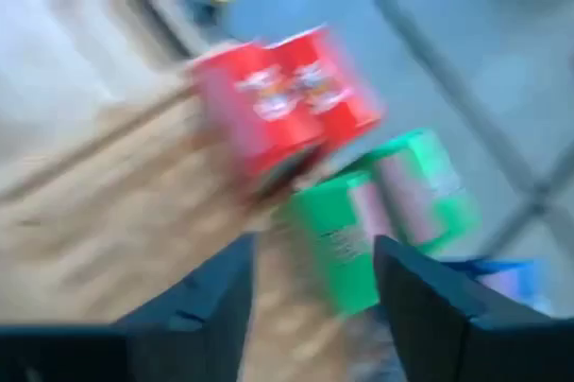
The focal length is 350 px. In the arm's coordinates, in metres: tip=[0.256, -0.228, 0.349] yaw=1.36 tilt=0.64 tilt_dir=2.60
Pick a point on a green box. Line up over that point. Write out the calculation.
Green box: at (379, 212)
Where the gripper would land: (244, 266)
Error right in the image ≈ 0.064 m
Error up in the image ≈ 0.028 m
Image right, in the arm's axes = (cos(yaw), sin(yaw)) = (cos(1.36), sin(1.36)) = (0.209, 0.978)
Image up, in the arm's axes = (-sin(yaw), cos(yaw)) = (-0.978, 0.209)
Move = error right * image right + error up * image up = 0.064 * (0.209, 0.978) + 0.028 * (-0.978, 0.209) = (-0.014, 0.068) m
Goal = tip + move = (0.256, -0.228) + (-0.014, 0.068) = (0.242, -0.160) m
Length of the move = sqrt((-0.014)^2 + 0.068^2) = 0.069 m
Already lined up (within 0.02 m)? 0.069 >= 0.02, so no
